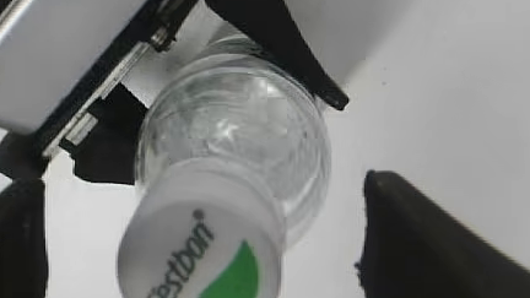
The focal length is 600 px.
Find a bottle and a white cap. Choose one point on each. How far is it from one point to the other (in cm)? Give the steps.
Bottle: pixel (234, 167), depth ~ 12.6 cm
White cap: pixel (204, 238), depth ~ 11.0 cm
Difference across the image ~ 1.3 cm
Depth difference = 12.6 - 11.0 = 1.6 cm
Straight-line distance = sqrt(difference across the image**2 + depth difference**2) = sqrt(1.3**2 + 1.6**2) = 2.1 cm
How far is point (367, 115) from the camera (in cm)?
27.5
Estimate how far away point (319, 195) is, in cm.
17.7
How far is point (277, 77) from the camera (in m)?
0.183
